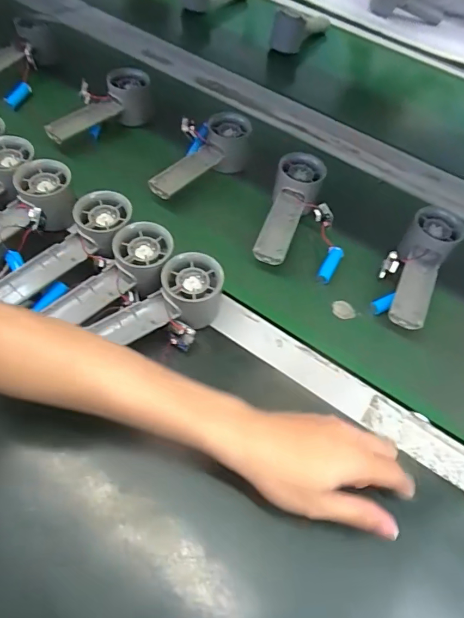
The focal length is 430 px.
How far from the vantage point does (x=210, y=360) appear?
0.429 meters

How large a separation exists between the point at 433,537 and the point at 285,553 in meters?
0.123

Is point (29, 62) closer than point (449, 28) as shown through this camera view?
Yes

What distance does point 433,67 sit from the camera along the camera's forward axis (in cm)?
82.1

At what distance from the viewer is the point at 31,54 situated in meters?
0.591

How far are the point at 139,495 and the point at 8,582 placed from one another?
4.20 inches

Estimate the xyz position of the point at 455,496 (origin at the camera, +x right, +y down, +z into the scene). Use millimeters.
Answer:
(191, 161, 366)

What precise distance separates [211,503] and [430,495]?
0.188 metres

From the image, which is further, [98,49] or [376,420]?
[98,49]

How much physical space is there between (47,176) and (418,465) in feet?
1.522

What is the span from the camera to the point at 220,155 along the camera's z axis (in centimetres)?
53.9

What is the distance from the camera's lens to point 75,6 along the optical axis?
732mm

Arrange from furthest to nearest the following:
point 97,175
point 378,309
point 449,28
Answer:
point 449,28 → point 97,175 → point 378,309

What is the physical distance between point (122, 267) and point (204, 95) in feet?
1.286

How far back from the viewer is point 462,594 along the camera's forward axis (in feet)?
1.085

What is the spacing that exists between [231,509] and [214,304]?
19.4cm

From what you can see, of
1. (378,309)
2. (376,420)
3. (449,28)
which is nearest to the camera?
(376,420)

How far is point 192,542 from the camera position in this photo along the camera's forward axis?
1.147 feet

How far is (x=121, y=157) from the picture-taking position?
57.5 centimetres

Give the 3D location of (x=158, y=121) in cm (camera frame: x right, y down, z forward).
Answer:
(-10.3, -26.5, 60.2)

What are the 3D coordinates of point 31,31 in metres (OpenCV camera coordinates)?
(-0.285, -0.395, 0.609)

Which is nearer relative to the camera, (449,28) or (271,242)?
(271,242)

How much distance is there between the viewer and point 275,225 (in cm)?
49.6
